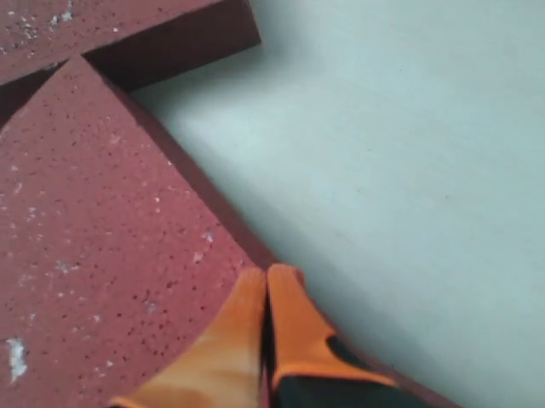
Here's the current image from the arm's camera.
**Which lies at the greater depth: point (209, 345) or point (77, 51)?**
Point (77, 51), I'd say.

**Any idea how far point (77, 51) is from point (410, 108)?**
Roughly 18.7 centimetres in a straight line.

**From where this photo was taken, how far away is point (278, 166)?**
24.7 centimetres.

